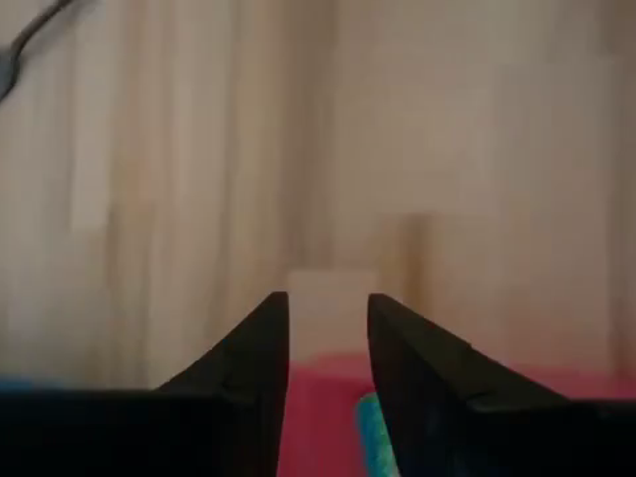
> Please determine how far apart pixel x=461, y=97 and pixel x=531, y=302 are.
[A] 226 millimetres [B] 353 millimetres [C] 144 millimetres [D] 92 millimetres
D
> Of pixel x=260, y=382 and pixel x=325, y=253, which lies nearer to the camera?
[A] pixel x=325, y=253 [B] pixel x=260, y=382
B
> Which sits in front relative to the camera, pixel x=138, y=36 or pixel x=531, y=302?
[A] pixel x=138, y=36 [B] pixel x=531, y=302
B
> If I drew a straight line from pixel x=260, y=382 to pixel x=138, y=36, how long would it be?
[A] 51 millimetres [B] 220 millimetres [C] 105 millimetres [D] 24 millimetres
B
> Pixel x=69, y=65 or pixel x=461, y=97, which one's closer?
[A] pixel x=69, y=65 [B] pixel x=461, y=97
B
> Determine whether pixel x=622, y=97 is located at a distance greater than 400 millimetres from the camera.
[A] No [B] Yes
A
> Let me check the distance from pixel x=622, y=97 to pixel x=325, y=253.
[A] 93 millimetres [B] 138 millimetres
B
